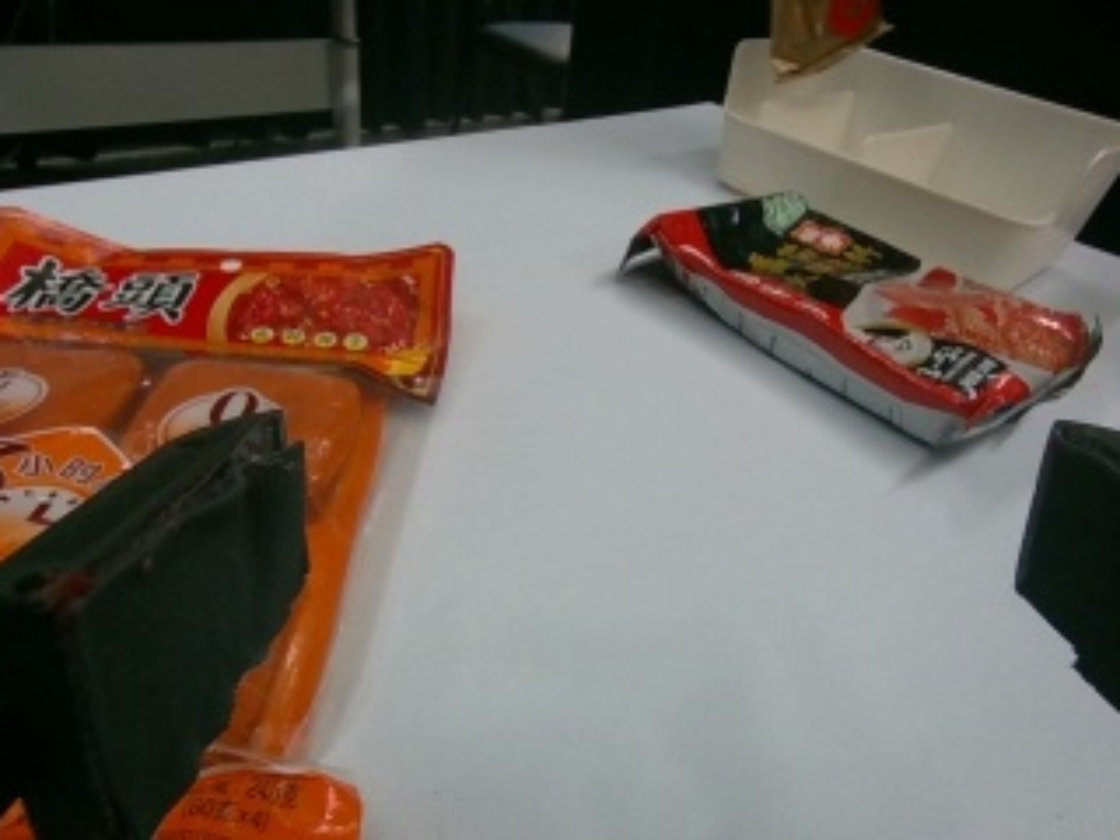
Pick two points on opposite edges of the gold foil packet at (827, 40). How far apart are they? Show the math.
Actual size ≈ 6.2 cm
Edges: (771, 40), (869, 40)
Size in pixels = 869 − 771 = 98 px
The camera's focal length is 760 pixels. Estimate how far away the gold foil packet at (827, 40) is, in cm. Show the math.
Distance = focal length × actual size ÷ size in pixels = 760 × 6.2 ÷ 98 = 48.1 cm
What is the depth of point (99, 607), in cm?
5.6
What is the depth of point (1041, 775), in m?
0.192
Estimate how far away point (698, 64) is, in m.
1.382
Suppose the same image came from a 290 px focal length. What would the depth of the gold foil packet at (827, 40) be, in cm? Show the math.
Distance = focal length × actual size ÷ size in pixels = 290 × 6.2 ÷ 98 = 18.3 cm
